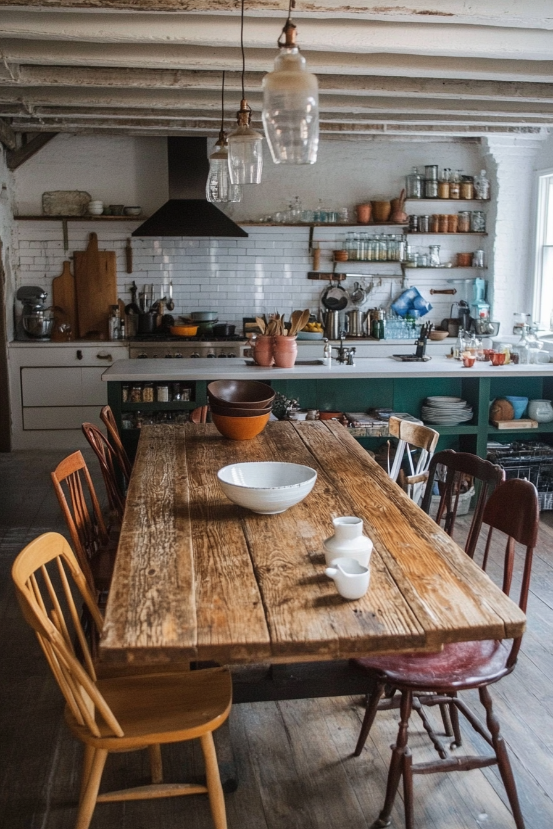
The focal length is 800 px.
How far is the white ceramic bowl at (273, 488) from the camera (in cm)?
281.1
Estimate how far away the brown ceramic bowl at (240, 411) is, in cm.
380.9
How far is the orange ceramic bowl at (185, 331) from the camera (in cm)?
793.4
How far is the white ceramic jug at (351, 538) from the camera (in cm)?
227.3
